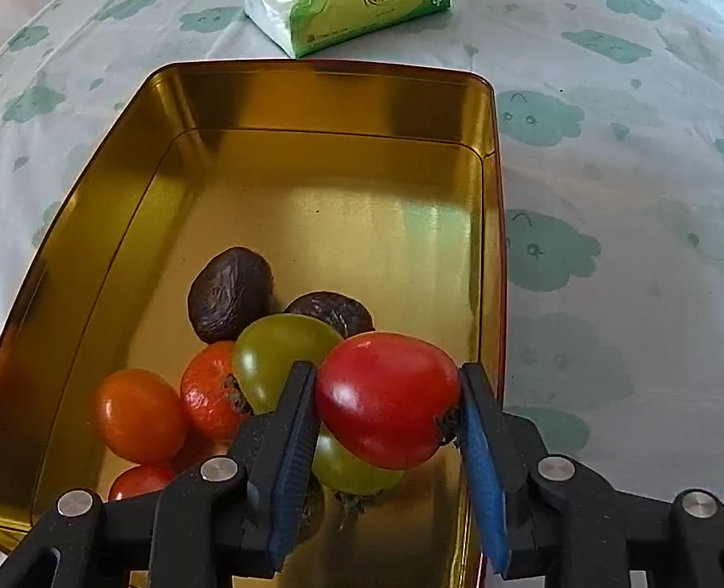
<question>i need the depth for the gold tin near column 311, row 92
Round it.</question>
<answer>23 cm</answer>
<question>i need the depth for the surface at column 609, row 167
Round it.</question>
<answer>24 cm</answer>
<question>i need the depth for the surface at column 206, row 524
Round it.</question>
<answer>7 cm</answer>
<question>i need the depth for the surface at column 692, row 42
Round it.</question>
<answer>31 cm</answer>
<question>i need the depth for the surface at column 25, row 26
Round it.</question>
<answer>38 cm</answer>
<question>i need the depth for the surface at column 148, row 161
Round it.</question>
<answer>24 cm</answer>
